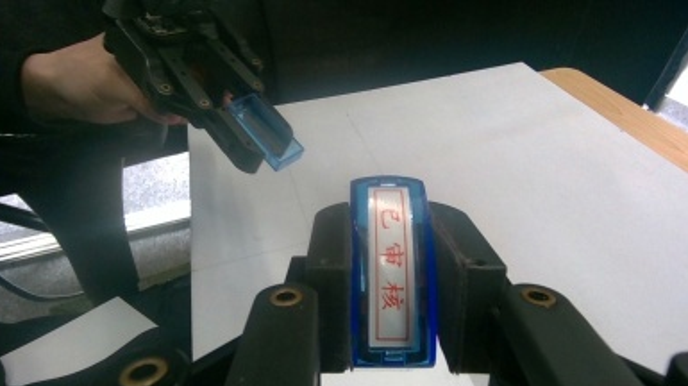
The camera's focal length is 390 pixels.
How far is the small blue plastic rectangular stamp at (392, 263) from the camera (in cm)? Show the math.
Actual size ≈ 4.6 cm
Edges: (392, 177), (394, 365)
Apparent size = √((394 - 392)² + (365 - 177)²) = 188 px
Depth = focal length × actual size / apparent size = 390 × 4.6 / 188 = 9.5 cm
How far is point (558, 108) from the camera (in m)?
0.497
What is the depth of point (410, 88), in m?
0.545
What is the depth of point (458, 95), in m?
0.527
